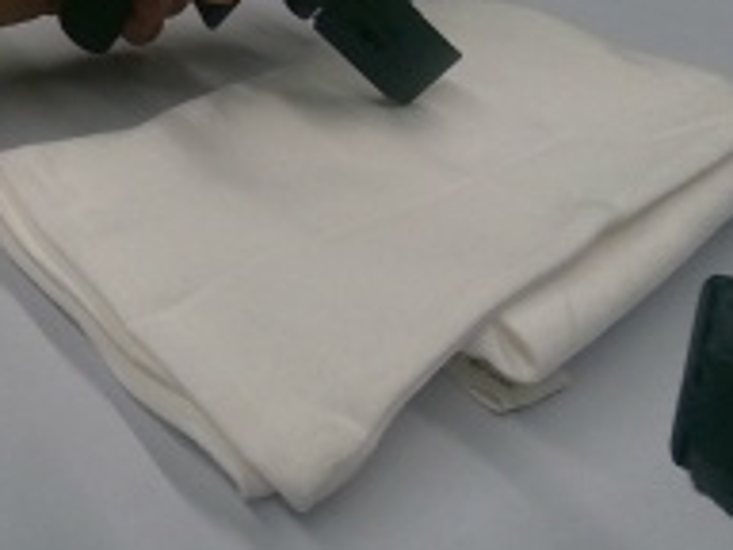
What's the depth to the cloth at column 356, row 231? Give it in cm.
21.0
What's the depth to point column 28, row 28? Give it in cm.
34.3
What's the depth to point column 211, row 399? Give it in cm.
16.8
What's the depth to point column 536, row 311? Give it in cm.
18.9
What's the depth to point column 223, row 242? Give it in cm.
20.8
